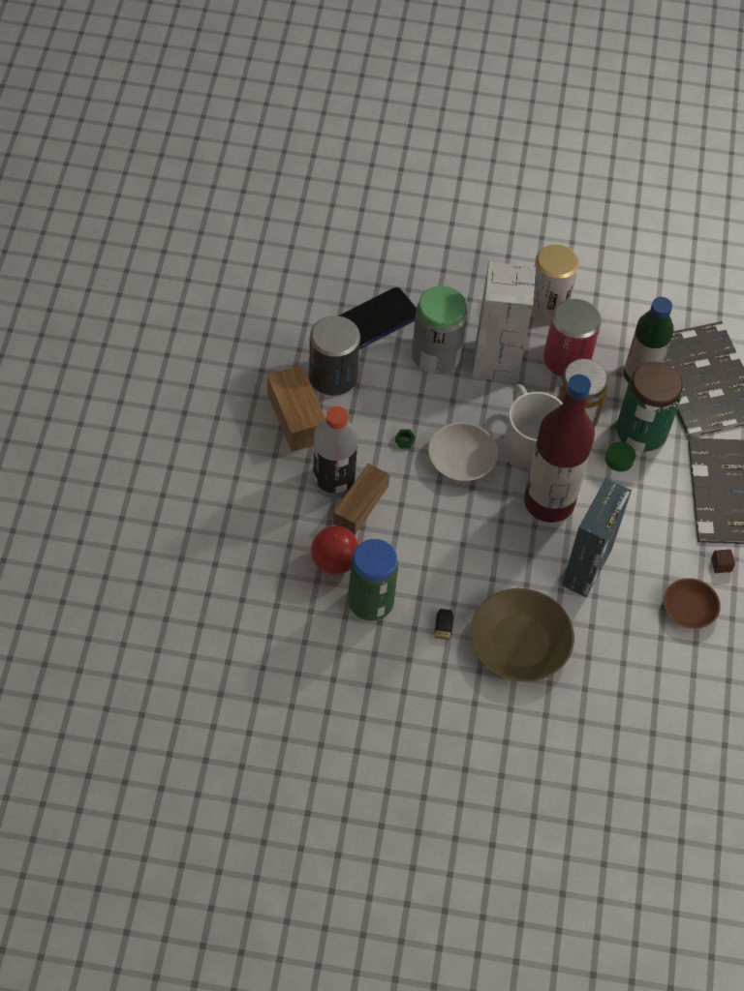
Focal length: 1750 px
Q1. The point at [594, 215] closer than 5 metres to the lens?
(A) No
(B) Yes
A1. B

Q2. Where along the depth axis is the bowl at [692, 603], counting from the camera?
(A) 2.49 metres
(B) 1.21 metres
(C) 0.59 metres
A2. A

Q3. Say the depth of the block at [723, 560].
(A) 1.57 metres
(B) 2.50 metres
A3. B

Q4. Find the depth of the plate at [522, 635].
(A) 2.45 metres
(B) 4.63 metres
A4. A

Q5. Give the depth of the point at [524, 331] relative to the camera.
(A) 2.56 metres
(B) 5.56 metres
A5. A

